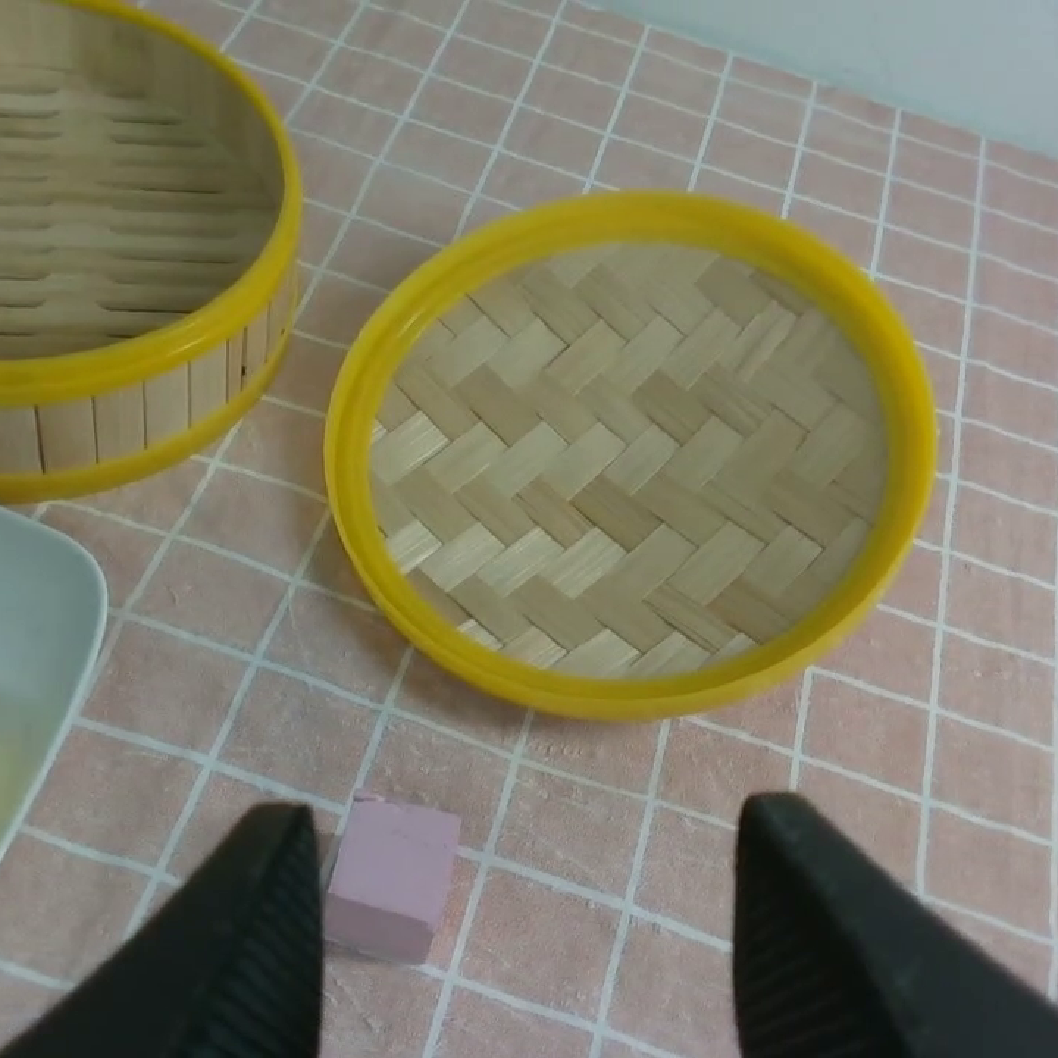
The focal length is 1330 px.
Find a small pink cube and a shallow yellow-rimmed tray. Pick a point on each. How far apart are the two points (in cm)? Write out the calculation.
Small pink cube: pixel (387, 894), depth ≈ 39.2 cm
Shallow yellow-rimmed tray: pixel (628, 435), depth ≈ 52.8 cm
Offset in the image plane ≈ 17.1 cm
Depth offset = 52.8 − 39.2 = 13.6 cm
Total distance = √(offset in the image plane² + depth offset²) = √(17.1² + 13.6²) = 21.8 cm
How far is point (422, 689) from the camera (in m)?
0.475
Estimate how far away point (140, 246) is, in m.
0.541
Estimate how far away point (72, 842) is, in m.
0.422
